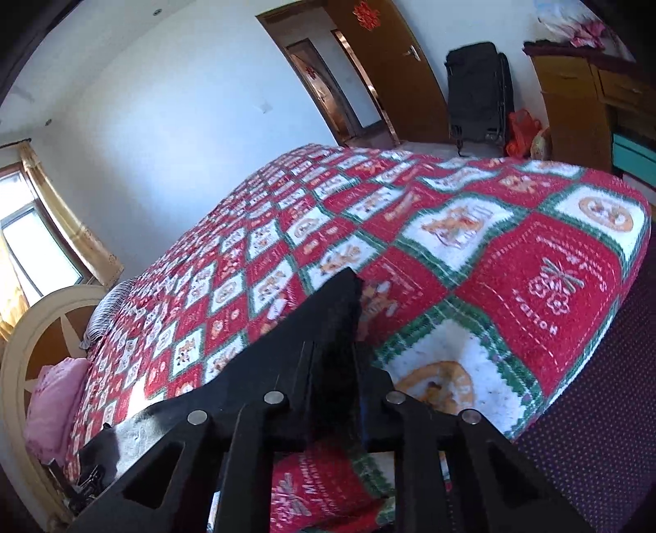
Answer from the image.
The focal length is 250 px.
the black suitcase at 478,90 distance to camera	113.6 cm
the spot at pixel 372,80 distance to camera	213.8 cm
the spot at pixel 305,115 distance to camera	206.6 cm
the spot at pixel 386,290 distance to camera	17.5 cm
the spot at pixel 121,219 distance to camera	186.7 cm
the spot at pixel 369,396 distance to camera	7.8 cm
